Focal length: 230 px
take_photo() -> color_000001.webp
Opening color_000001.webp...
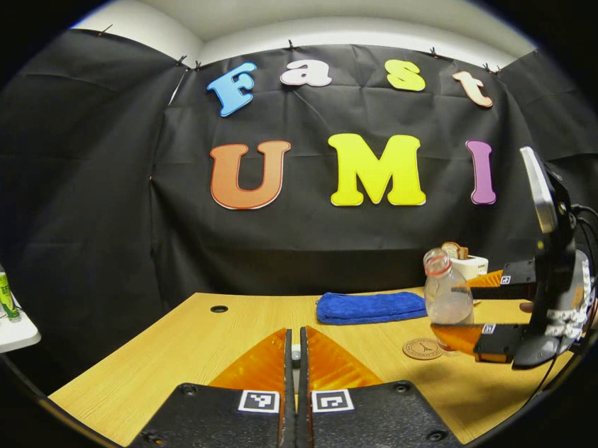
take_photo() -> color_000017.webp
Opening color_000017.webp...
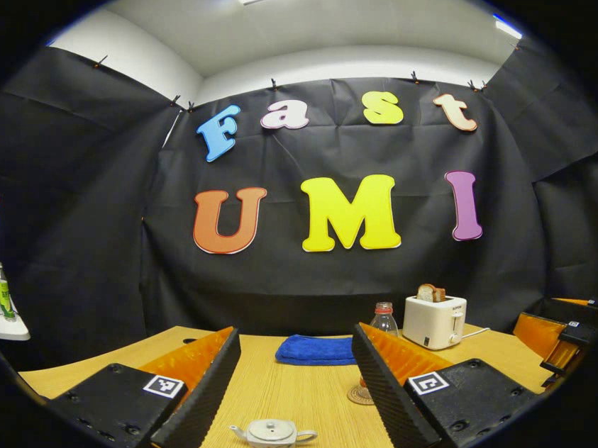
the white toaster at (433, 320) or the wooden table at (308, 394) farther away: The white toaster.
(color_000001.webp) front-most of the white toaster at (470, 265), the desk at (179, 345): The desk.
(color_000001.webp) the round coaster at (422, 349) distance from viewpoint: 0.32 m.
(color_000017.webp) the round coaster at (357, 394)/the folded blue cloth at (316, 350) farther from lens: The folded blue cloth.
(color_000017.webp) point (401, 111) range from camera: 0.78 m.
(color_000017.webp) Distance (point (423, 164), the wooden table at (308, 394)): 0.86 m.
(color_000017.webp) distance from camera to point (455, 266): 0.62 m.
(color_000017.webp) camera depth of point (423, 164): 0.71 m.
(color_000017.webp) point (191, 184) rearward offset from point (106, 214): 0.25 m.
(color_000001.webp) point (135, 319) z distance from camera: 0.54 m.
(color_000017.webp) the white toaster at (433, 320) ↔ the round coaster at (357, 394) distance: 0.28 m.
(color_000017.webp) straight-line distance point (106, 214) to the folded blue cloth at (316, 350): 0.86 m.
